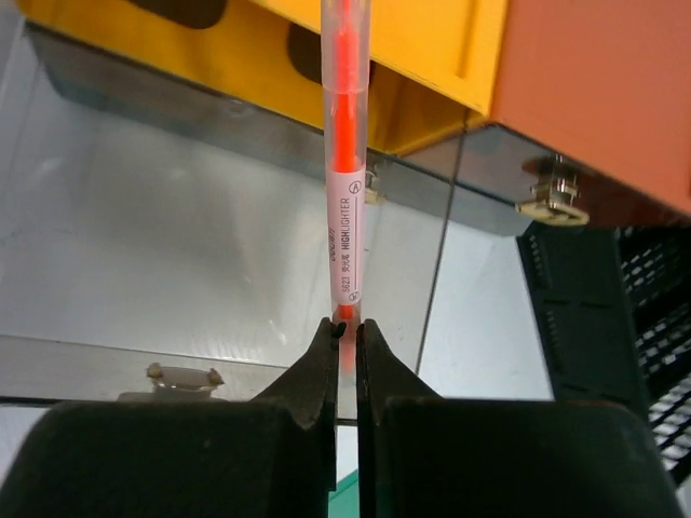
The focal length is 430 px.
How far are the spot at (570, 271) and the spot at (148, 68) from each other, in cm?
approximately 32.2 cm

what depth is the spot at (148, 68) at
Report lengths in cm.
approximately 16.9 cm

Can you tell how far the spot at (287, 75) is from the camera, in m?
approximately 0.192 m

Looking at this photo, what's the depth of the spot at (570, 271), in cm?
approximately 34.0 cm

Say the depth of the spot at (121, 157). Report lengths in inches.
approximately 9.4 in

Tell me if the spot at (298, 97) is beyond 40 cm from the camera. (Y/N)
N

